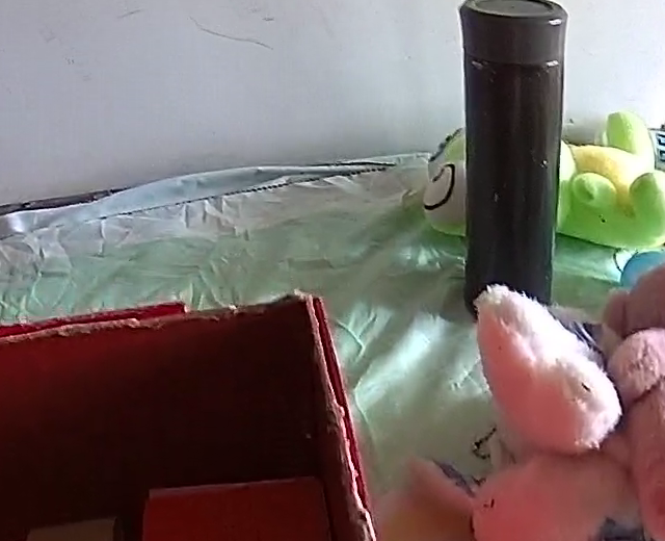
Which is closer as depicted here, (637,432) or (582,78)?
(637,432)

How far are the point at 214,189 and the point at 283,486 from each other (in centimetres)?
39.9

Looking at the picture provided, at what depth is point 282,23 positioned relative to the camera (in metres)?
0.674

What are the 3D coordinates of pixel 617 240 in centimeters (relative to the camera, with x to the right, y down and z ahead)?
(21.8, -2.8, 56.8)

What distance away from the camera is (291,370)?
0.336 metres

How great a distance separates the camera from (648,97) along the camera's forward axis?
726 millimetres

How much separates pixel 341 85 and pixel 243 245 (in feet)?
0.633

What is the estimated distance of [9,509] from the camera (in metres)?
0.350

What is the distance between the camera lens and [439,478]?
0.372m

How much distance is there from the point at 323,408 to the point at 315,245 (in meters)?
0.332

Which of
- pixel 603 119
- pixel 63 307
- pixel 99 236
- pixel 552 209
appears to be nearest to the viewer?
pixel 552 209

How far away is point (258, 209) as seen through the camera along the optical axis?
2.171 ft

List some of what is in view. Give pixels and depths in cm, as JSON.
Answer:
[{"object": "green-sheeted bed", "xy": [246, 228], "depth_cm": 63.9}]

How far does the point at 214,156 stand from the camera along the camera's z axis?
734mm

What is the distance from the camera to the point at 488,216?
1.615ft

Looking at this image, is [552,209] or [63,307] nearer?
[552,209]

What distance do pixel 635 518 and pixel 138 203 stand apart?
1.687ft

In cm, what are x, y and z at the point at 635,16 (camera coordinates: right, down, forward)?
(29.1, -25.2, 68.3)
